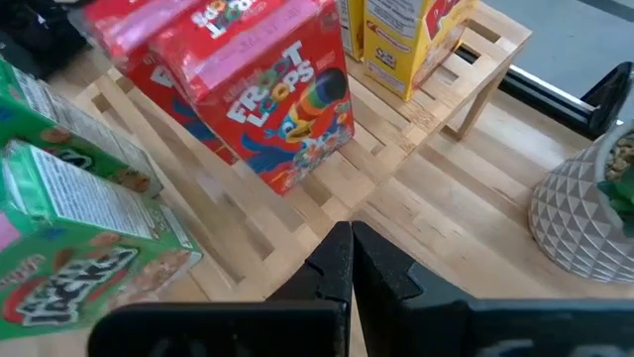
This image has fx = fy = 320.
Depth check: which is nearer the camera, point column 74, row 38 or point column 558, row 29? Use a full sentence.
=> From the camera's viewpoint, the closer of point column 74, row 38 and point column 558, row 29 is point column 74, row 38.
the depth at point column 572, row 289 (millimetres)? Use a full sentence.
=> Point column 572, row 289 is at a depth of 334 mm.
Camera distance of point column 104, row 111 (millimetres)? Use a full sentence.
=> The camera is separated from point column 104, row 111 by 287 mm.
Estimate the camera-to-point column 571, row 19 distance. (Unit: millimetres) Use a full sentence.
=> Point column 571, row 19 sits 1413 mm from the camera.
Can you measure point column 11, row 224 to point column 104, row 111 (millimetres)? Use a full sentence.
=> The real-world distance between point column 11, row 224 and point column 104, row 111 is approximately 213 mm.
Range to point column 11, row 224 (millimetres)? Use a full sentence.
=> The z-distance from the camera to point column 11, row 224 is 110 mm.
